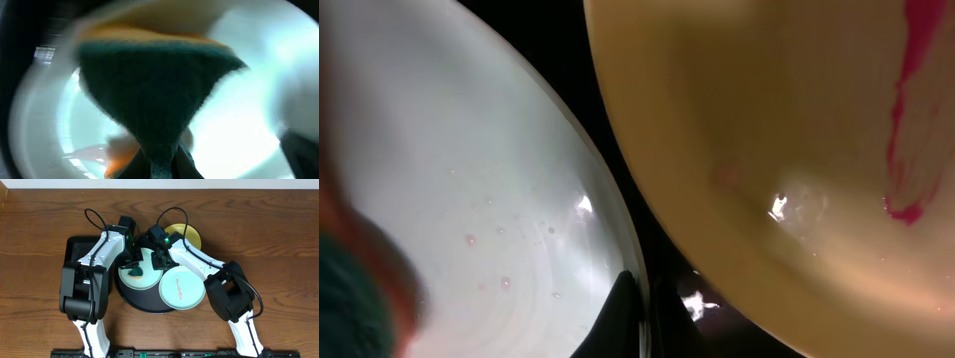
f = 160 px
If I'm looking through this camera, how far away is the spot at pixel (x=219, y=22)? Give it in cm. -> 8.8 centimetres
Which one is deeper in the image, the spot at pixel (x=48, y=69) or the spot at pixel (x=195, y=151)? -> the spot at pixel (x=195, y=151)
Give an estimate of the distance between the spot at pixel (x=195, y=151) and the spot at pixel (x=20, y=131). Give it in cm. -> 12.2 centimetres
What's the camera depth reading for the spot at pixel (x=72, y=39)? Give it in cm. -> 8.2 centimetres
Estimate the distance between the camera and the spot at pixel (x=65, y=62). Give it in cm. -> 8.7 centimetres
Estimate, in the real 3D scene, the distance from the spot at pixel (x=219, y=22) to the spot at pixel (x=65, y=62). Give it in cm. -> 8.6 centimetres
